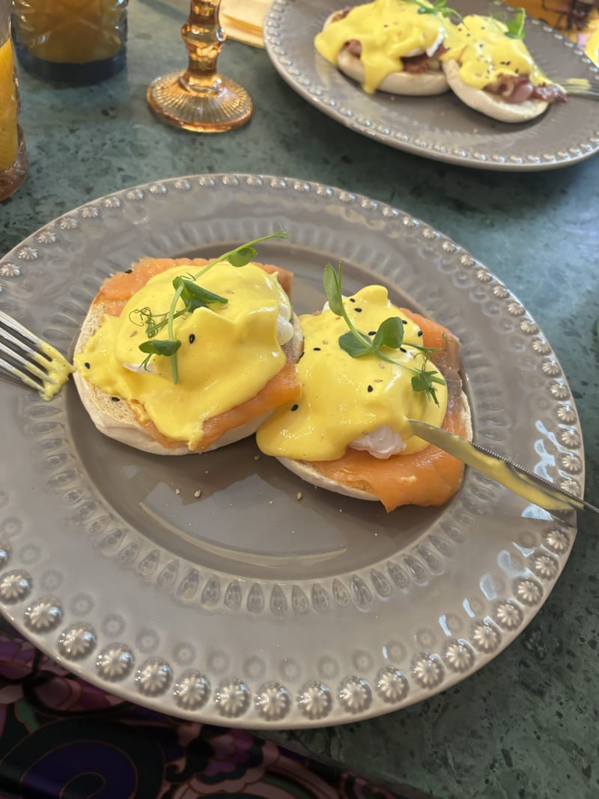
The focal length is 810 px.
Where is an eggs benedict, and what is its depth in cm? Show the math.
Position in the image: (371, 403)
Edge pixels: (367, 287), (388, 511)
Size in pixels = √((388 - 367)² + (511 - 287)²) = 225 px
Physical size ≈ 9.6 cm
Depth = focal length × physical size / size in pixels = 810 × 9.6 / 225 = 34.6 cm
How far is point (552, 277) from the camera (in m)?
0.483
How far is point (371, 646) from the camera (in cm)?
29.8
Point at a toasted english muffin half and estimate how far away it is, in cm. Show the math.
Position in the image: (123, 413)
Edge pixels: (81, 398), (271, 412)
Size in pixels = √((271 - 81)² + (412 - 398)²) = 191 px
Physical size ≈ 8.1 cm
Depth = focal length × physical size / size in pixels = 810 × 8.1 / 191 = 34.4 cm
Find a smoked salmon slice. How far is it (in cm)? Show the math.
Position in the image: (236, 415)
Edge pixels: (127, 269), (261, 415)
Size in pixels = √((261 - 127)² + (415 - 269)²) = 198 px
Physical size ≈ 8.4 cm
Depth = focal length × physical size / size in pixels = 810 × 8.4 / 198 = 34.4 cm
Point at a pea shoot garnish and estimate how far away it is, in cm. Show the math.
Position in the image: (190, 302)
Edge pixels: (142, 365), (281, 229)
Size in pixels = √((281 - 142)² + (365 - 229)²) = 194 px
Physical size ≈ 8.1 cm
Depth = focal length × physical size / size in pixels = 810 × 8.1 / 194 = 33.8 cm
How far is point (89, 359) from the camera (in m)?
0.350
